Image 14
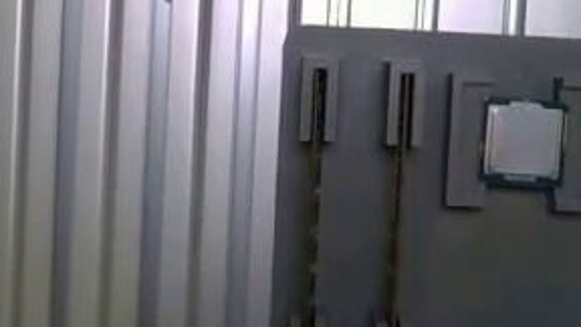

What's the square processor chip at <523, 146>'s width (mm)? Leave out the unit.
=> 33
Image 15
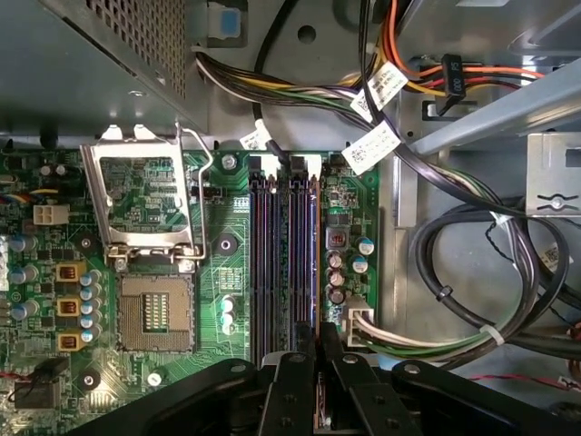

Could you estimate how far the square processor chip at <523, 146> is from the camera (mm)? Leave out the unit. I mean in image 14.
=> 339
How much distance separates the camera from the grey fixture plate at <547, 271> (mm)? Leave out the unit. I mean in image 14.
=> 352
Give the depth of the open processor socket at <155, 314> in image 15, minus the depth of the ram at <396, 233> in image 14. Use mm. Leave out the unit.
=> -157
